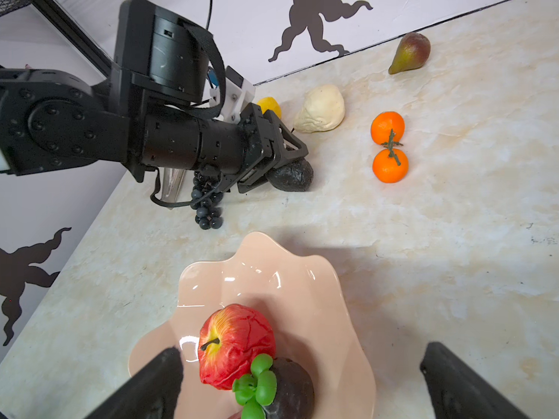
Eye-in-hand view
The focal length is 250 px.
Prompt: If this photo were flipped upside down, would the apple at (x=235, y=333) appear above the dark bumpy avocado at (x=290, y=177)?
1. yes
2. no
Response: 1

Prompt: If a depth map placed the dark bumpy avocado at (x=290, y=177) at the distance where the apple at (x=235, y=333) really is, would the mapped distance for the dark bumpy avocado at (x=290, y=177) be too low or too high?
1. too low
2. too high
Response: 1

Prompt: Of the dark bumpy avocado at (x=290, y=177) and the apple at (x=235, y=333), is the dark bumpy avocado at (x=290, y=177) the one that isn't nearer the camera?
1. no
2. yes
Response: 2

